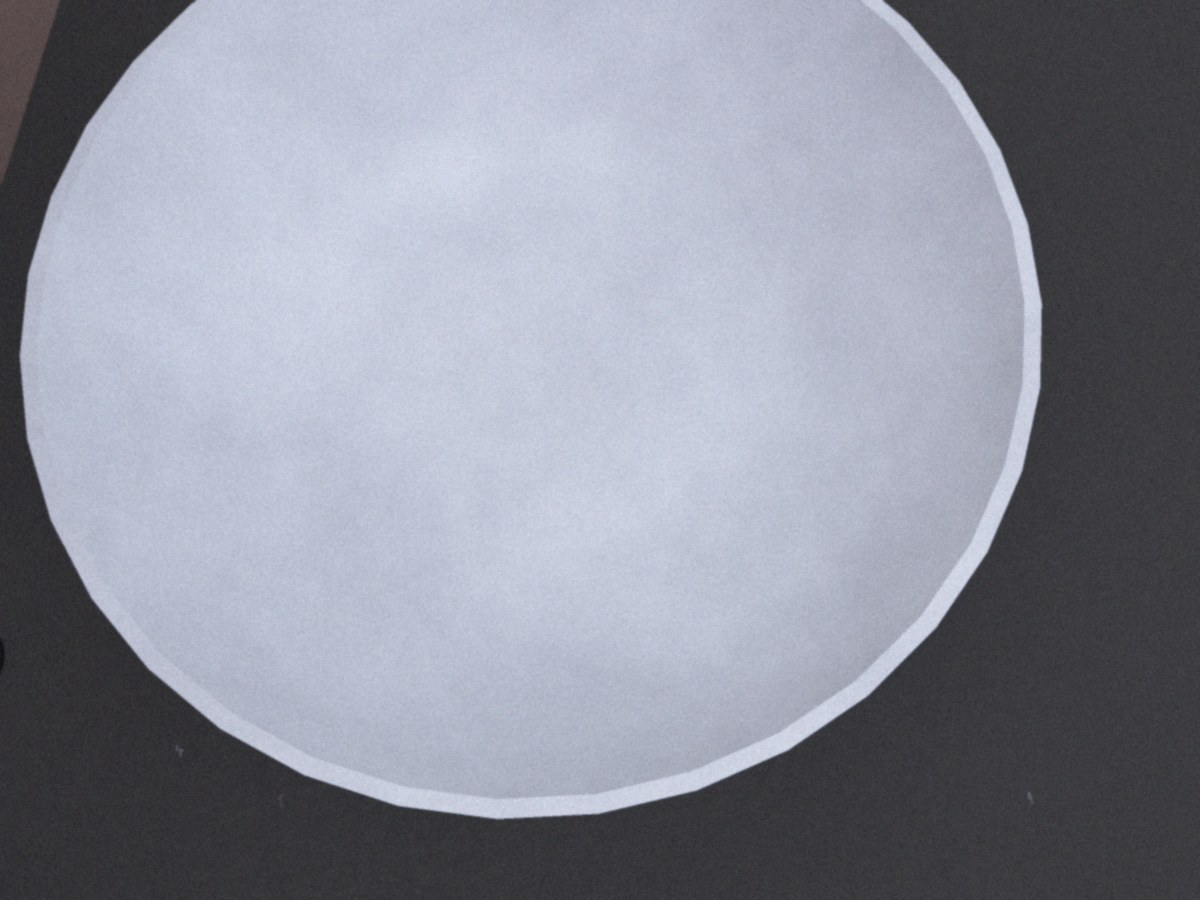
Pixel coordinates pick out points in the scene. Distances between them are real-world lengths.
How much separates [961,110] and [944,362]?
1.91 inches

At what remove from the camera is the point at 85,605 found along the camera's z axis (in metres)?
0.255

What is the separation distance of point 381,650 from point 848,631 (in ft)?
0.287

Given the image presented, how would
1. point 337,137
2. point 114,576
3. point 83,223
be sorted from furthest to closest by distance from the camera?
1. point 337,137
2. point 83,223
3. point 114,576

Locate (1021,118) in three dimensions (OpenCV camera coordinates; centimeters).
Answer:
(9.9, -7.8, 28.7)

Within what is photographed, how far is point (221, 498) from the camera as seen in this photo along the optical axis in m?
0.243

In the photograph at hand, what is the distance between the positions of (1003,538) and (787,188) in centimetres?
8.7

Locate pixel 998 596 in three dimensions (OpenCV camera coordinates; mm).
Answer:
(82, 30, 253)

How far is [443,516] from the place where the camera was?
256 mm

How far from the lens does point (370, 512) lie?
0.838ft

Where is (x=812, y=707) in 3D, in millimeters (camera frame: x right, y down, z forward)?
(35, 43, 203)

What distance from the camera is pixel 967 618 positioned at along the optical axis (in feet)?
0.826

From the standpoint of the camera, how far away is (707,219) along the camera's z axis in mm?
275

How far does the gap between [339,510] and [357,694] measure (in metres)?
0.046

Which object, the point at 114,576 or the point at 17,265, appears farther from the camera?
the point at 17,265

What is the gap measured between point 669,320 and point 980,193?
7.0cm

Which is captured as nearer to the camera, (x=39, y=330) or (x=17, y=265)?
(x=39, y=330)

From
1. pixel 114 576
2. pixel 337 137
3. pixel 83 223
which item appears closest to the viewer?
pixel 114 576

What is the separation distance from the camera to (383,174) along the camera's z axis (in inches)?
10.81

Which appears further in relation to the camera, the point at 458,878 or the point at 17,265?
the point at 17,265

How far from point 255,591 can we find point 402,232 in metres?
0.089

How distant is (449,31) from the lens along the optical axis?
0.883 feet

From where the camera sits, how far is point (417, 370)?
266 mm
